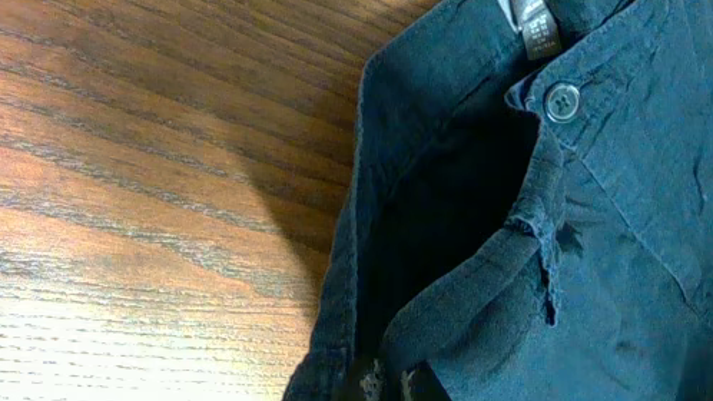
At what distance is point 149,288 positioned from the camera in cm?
16.1

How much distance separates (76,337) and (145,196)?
0.049 m

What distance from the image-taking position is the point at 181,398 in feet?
0.545

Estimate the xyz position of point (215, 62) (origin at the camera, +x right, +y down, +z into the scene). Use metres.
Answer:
(-0.048, -0.047, 0.165)

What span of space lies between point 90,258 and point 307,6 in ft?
0.377

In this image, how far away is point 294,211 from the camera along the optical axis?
17.9cm

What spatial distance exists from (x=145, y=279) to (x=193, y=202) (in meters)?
0.030

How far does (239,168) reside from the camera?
0.170 meters

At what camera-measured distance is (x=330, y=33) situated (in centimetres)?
18.1

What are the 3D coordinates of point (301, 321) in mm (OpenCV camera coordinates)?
(-21, 47, 182)

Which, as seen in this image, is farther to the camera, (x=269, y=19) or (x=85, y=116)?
(x=269, y=19)

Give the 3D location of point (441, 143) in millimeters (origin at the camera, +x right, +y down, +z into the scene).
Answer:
(35, -23, 190)

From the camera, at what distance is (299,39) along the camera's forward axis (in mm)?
176

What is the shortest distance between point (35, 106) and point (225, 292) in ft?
0.269

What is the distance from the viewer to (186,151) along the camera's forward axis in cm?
16.3

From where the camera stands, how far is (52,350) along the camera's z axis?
15.1 centimetres

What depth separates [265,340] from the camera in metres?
0.177

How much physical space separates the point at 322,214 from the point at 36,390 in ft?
0.353

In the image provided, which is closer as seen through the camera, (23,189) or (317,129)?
(23,189)
